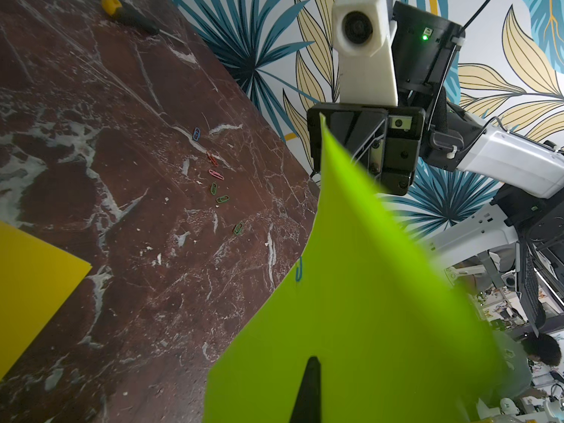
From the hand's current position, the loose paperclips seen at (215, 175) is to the left.
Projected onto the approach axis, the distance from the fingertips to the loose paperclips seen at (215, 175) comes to 336 mm.
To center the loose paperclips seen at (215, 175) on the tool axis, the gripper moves 169 mm to the left and 34 mm down.
